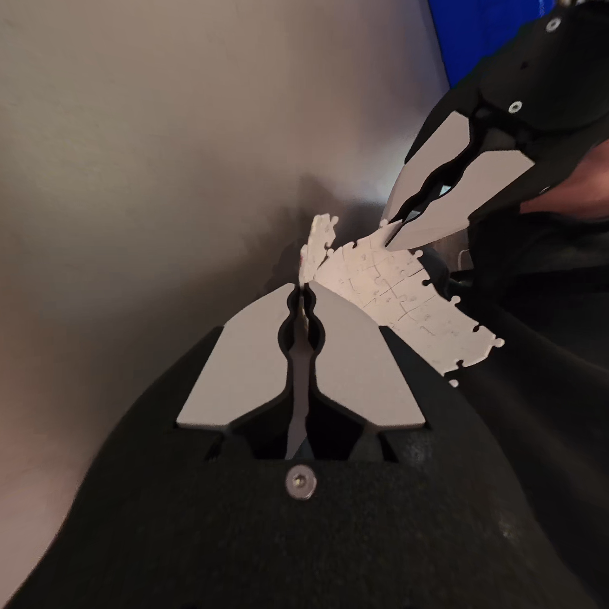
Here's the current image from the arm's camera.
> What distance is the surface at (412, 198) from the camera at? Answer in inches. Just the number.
7.3
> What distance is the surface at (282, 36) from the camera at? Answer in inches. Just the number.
6.8
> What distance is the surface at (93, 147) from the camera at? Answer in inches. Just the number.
4.2
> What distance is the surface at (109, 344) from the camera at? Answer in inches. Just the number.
4.3
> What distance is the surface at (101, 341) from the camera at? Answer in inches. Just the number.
4.3
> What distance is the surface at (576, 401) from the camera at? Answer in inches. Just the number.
7.9
